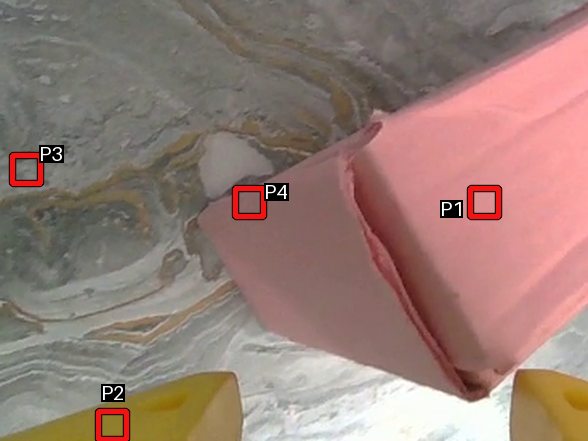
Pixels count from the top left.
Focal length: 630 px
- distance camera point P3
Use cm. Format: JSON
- {"value_cm": 17.1}
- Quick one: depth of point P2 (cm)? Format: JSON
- {"value_cm": 7.7}
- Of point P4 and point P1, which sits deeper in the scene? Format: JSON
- {"value": "point P4"}
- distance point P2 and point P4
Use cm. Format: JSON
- {"value_cm": 7.0}
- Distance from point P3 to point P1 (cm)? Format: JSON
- {"value_cm": 12.5}
